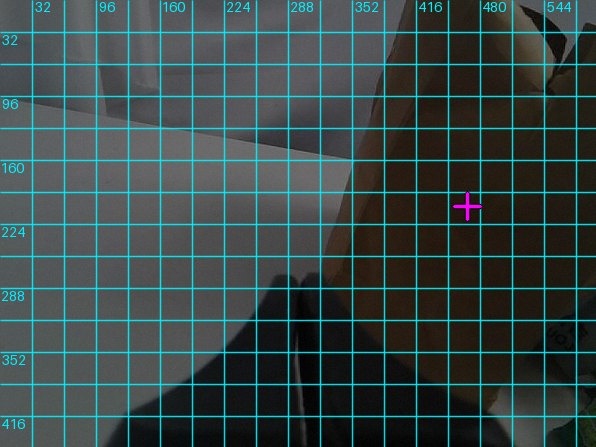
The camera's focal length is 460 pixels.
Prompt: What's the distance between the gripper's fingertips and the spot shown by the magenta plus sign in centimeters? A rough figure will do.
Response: Around 16 cm to the spot shown by the magenta plus sign.

